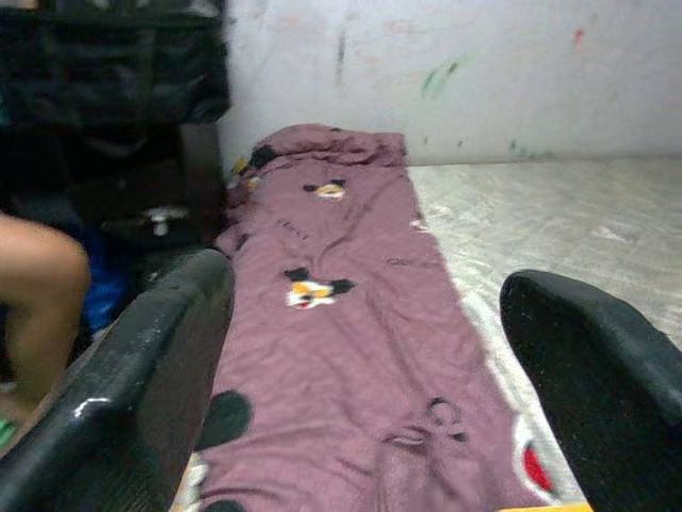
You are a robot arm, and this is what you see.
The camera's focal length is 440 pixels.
the spot at pixel [341, 193] camera depth: 1.150 metres
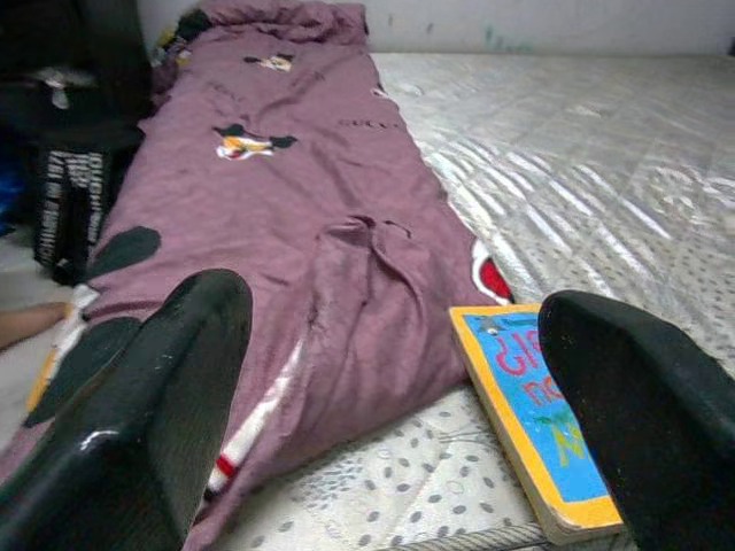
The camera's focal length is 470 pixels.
the spot at pixel [223, 420] camera depth: 0.089 metres
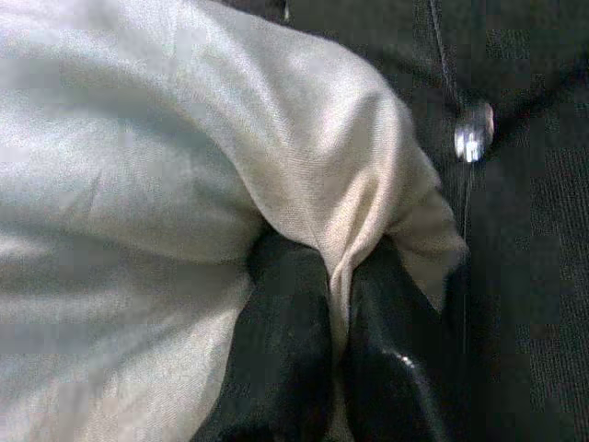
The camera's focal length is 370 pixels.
the spot at pixel [59, 419] camera depth: 0.075 metres
